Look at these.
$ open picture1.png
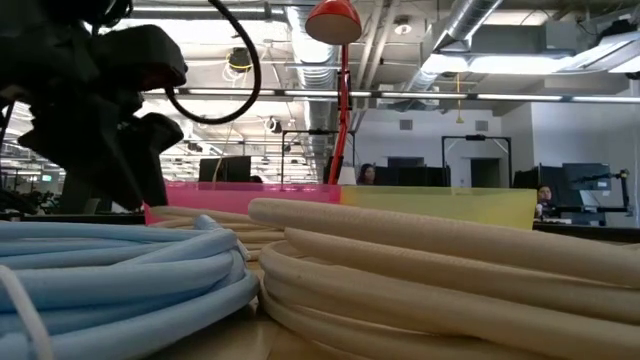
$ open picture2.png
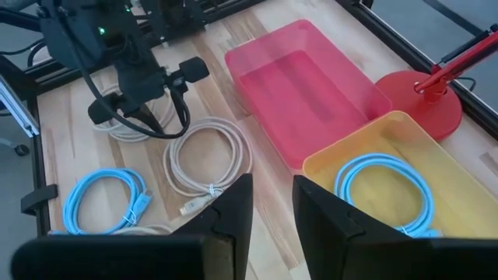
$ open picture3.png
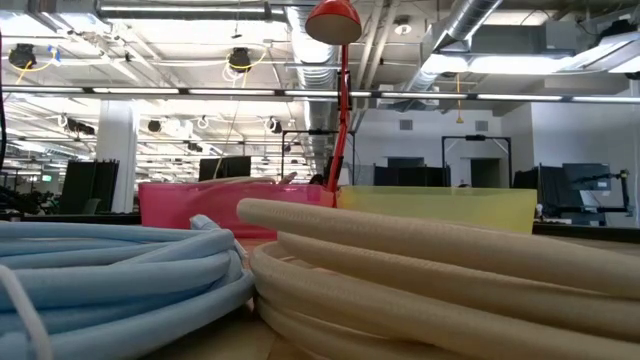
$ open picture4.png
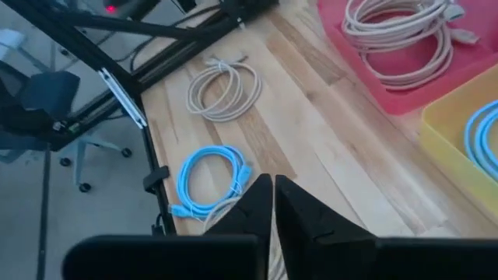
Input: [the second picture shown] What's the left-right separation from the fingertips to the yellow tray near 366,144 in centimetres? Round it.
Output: Right: 18 cm
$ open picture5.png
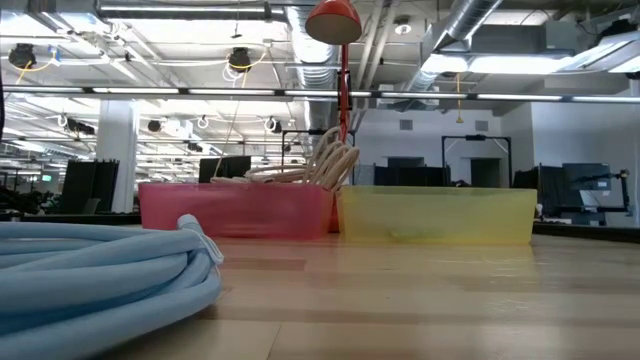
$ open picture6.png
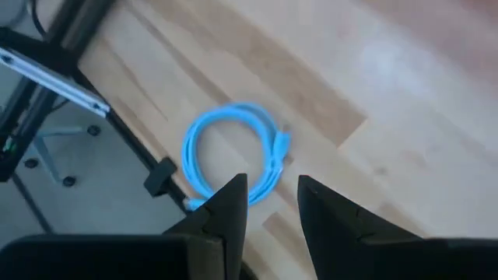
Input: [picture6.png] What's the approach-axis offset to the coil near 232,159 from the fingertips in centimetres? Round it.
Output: 21 cm
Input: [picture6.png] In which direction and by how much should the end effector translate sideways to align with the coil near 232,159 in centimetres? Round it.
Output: Left: 3 cm
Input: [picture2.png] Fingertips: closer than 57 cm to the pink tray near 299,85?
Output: Yep
